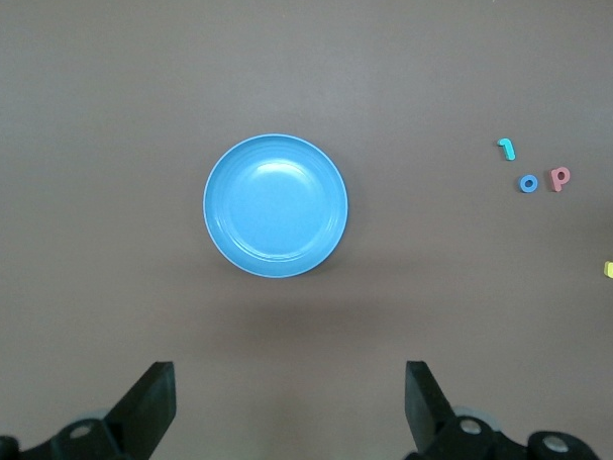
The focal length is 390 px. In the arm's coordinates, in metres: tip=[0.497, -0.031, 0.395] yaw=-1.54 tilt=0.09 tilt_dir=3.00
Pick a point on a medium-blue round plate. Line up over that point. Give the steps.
Medium-blue round plate: at (276, 204)
Going straight down, the gripper lands at: (313, 216)
Error right in the image ~ -0.051 m
Error up in the image ~ 0.018 m
Image right, in the arm's axes = (cos(yaw), sin(yaw)) = (cos(-1.54), sin(-1.54)) = (0.031, -1.000)
Image up, in the arm's axes = (-sin(yaw), cos(yaw)) = (1.000, 0.031)
Move = error right * image right + error up * image up = -0.051 * (0.031, -1.000) + 0.018 * (1.000, 0.031) = (0.016, 0.052) m
Target = tip + move = (0.497, -0.031) + (0.016, 0.052) = (0.513, 0.021) m
Length of the move = sqrt(0.016**2 + 0.052**2) = 0.054 m
Lined up already (within 0.02 m)? 0.054 >= 0.02, so no
